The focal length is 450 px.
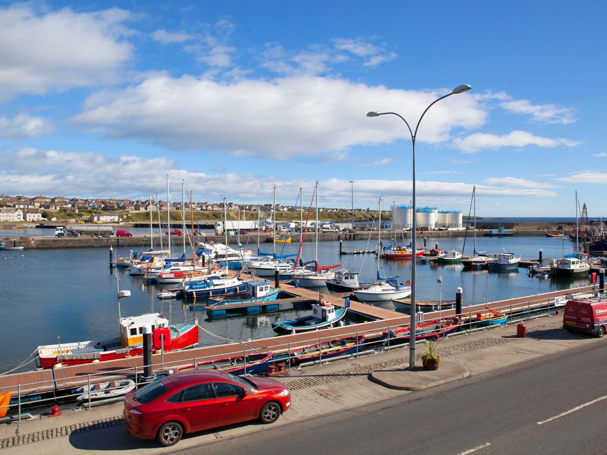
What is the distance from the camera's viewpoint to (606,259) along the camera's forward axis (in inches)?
2858

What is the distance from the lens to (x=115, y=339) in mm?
25498

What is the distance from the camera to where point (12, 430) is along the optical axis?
11.5 metres

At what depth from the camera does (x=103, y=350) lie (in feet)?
76.5

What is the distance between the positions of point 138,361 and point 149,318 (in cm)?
521

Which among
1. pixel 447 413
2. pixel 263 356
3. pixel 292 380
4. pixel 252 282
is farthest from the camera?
pixel 252 282

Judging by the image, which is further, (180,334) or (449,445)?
(180,334)

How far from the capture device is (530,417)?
11631 mm

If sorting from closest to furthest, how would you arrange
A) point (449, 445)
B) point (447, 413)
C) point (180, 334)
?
point (449, 445) → point (447, 413) → point (180, 334)

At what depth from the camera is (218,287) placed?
46.0 metres

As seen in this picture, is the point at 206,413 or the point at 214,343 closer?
the point at 206,413

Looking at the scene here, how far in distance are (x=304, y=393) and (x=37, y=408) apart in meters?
11.0

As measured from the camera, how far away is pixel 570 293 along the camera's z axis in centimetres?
3696

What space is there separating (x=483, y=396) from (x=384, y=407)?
3095mm

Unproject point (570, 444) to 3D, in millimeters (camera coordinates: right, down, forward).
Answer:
(5955, 4856, 10093)

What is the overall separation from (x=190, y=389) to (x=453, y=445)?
6.03 meters

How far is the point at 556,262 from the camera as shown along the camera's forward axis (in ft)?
216

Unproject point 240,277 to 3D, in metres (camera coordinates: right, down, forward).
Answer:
(-7.71, 6.24, 55.27)

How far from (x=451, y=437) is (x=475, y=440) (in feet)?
1.73

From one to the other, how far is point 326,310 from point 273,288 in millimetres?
16423

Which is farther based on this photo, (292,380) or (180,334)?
(180,334)

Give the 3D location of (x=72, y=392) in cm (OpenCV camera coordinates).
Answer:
(-896, 642, 1736)

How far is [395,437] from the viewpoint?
34.3 ft
